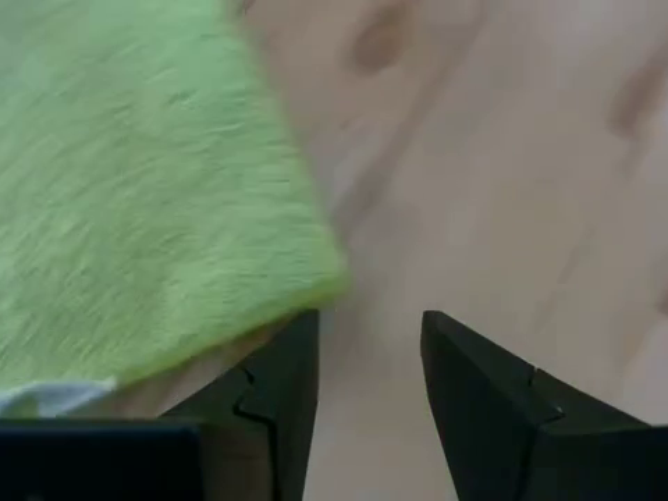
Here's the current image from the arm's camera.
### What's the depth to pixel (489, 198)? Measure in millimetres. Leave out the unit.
174

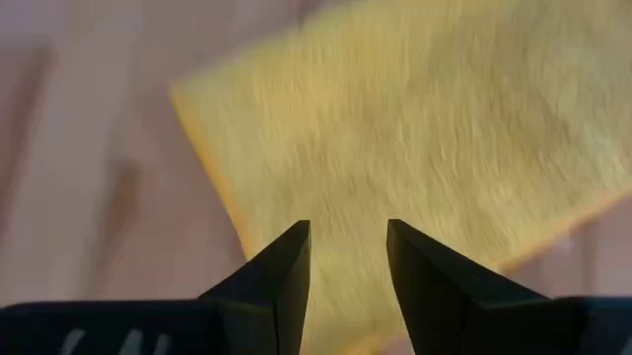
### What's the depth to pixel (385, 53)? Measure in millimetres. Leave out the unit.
168

